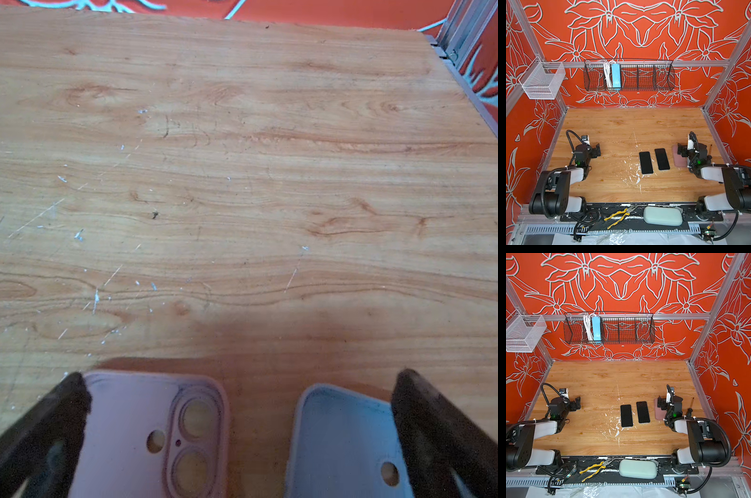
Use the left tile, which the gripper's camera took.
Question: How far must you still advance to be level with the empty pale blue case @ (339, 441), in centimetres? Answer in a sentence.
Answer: In the gripper's forward direction, the gap from the tips to the empty pale blue case @ (339, 441) measures 2.0 centimetres.

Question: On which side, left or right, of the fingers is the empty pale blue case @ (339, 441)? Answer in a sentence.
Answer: Relative to the end effector, the empty pale blue case @ (339, 441) falls on the right.

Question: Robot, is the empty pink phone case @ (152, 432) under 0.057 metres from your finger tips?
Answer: Nope.

